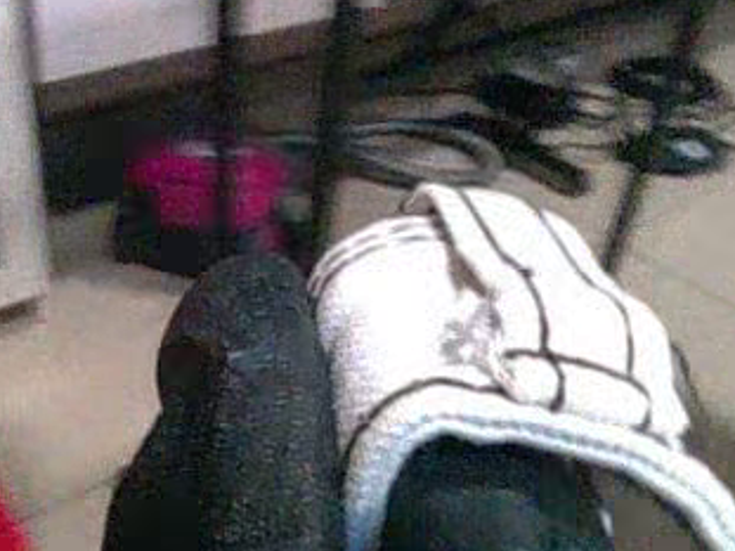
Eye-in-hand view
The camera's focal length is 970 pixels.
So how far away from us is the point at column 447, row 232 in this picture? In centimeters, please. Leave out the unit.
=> 9.3
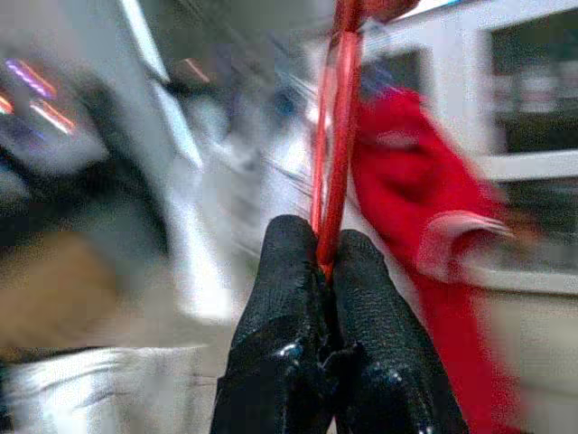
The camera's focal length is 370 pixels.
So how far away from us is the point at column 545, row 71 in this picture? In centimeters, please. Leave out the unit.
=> 84.9
